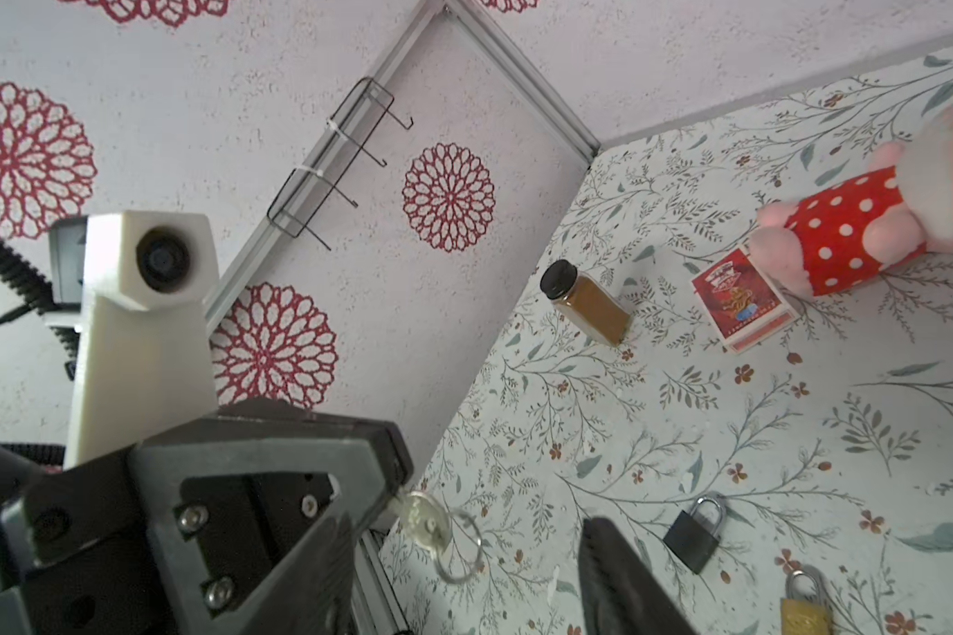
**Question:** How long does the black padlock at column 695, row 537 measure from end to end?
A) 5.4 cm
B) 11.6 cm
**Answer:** A

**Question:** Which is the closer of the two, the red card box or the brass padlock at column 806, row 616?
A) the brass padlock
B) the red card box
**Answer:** A

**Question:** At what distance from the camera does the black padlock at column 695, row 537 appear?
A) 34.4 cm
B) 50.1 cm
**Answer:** A

